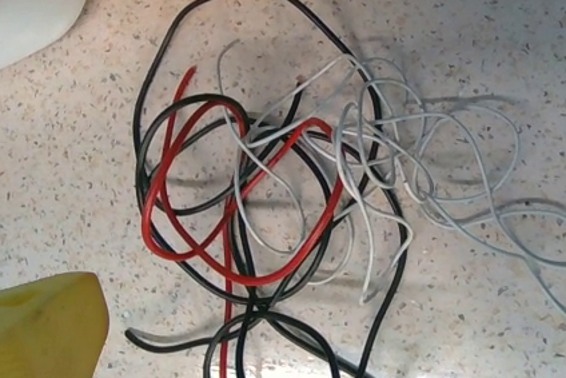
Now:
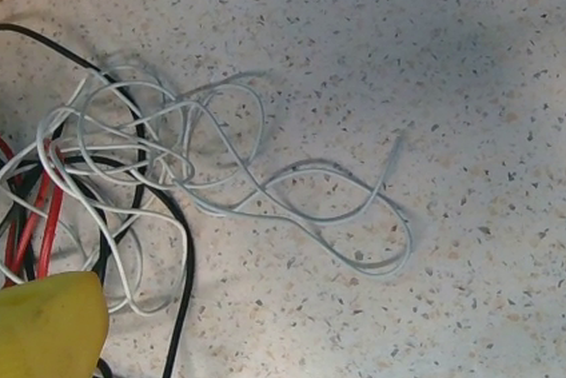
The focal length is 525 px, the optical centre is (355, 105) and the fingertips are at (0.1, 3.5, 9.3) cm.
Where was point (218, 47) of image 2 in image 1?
[474, 62]
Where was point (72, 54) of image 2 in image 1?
[326, 31]
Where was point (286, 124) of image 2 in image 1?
[529, 159]
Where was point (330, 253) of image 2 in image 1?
[545, 293]
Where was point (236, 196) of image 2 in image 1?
[461, 213]
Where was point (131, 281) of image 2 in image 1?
[338, 259]
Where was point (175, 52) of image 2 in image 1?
[427, 55]
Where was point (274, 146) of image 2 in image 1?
[512, 176]
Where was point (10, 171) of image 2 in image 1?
[252, 130]
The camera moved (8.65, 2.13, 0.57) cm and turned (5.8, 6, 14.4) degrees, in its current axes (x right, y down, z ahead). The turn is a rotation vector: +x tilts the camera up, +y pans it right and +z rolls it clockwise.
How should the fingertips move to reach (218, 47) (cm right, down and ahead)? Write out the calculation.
Same point in image 1: (474, 62)
Lens distortion: small
Without the rotation = (474, 62) rotated by (-5.8, -6, -14.4) degrees = (410, 94)
Parallax in x = 410 - 218 = 192 px
Pixels from centre = 410 - 355 = 55 px
Depth = (focal length * move right - pixels from centre * move ahead) / parallax = (525 * 8.65 - 55 * 0.57) / 192 = (4541.25 - 31.35) / 192 = 4509.9 / 192 = 23.5 cm
Right of the camera = (x - centre x) * depth / focal length = (218 - 355) * 23.5 / 525 = -6.1 cm
Down from the camera = (y - centre y) * depth / focal length = (47 - 105) * 23.5 / 525 = -2.6 cm
Offset = (right, down, depth) - fingertips = (-6.1, -2.6, 23.5) - (0.1, 3.5, 9.3) = (-6.2, -6.1, 14.2) cm
If I closed now, would that point be between the fingertips? no
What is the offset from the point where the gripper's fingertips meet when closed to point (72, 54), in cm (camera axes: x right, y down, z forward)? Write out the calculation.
Same point in image 1: (326, 31)
Lens distortion: small
Without the rotation = (326, 31) rotated by (-5.8, -6, -14.4) degrees = (260, 100)
Parallax in x = 260 - 72 = 188 px
Pixels from centre = 260 - 355 = -95 px
Depth = (focal length * move right - pixels from centre * move ahead) / parallax = (525 * 8.65 - (-95) * 0.57) / 188 = (4541.25 - (-54.15)) / 188 = 4595.4 / 188 = 24.4 cm
Right of the camera: about -13.3 cm
Down from the camera: about -2.4 cm
Offset = (right, down, depth) - fingertips = (-13.3, -2.4, 24.4) - (0.1, 3.5, 9.3) = (-13.4, -5.9, 15.1) cm
If I closed now, would that point be between the fingertips? no
